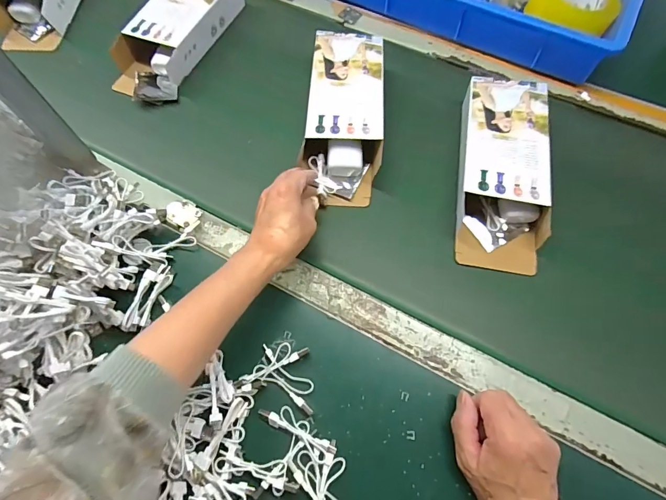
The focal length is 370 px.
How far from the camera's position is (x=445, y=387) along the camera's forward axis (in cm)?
38.0

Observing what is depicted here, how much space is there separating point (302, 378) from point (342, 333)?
0.208ft

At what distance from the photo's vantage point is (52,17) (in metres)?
0.604

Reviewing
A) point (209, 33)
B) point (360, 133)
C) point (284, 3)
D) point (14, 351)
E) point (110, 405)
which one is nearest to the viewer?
point (110, 405)

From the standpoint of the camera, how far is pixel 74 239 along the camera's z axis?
0.385 metres

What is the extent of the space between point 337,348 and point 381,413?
0.254 feet

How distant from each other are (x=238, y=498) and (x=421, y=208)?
0.387 metres

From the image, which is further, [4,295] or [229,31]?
[229,31]

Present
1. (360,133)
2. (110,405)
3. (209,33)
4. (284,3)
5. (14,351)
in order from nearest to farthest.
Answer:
(110,405), (14,351), (360,133), (209,33), (284,3)

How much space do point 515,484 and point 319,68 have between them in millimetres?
509

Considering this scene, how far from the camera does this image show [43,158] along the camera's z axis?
479 millimetres

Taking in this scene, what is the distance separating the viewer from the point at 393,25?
2.010 ft

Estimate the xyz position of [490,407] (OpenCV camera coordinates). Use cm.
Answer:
(14.1, 14.1, 33.4)

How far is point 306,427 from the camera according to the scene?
36.2 cm

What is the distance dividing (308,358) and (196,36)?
49.4cm

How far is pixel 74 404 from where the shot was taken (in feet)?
0.814

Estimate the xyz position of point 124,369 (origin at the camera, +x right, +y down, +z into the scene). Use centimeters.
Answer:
(-15.4, 8.8, 27.6)

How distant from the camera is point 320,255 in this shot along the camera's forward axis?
0.490m

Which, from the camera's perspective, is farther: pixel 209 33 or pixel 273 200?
pixel 209 33

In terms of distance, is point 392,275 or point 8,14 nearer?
point 392,275

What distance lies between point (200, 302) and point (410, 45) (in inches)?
20.54

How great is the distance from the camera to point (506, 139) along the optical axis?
0.456 meters

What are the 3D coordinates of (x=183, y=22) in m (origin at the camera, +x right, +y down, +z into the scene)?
(-0.221, -0.337, 0.553)
